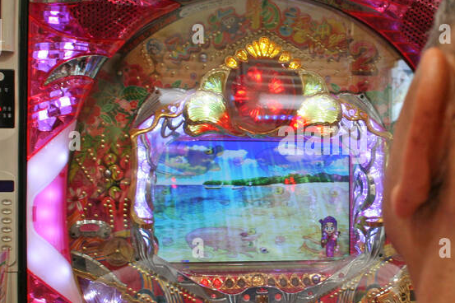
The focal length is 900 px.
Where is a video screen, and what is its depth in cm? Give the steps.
Pixel: (250, 202)
Edge pixels: (154, 196), (348, 209)
Span in pixels = sqrt((348 - 154)**2 + (209 - 196)**2) = 194 px
Physical span ~ 21.2 cm
Depth = focal length * physical span / span in pixels = 900 * 21.2 / 194 = 98.4 cm
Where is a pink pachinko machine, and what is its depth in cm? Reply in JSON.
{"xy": [215, 203], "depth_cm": 96.8}
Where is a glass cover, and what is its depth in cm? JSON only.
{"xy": [243, 209], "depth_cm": 97.3}
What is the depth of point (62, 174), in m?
0.941
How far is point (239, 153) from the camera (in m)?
0.970
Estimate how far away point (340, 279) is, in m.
1.004
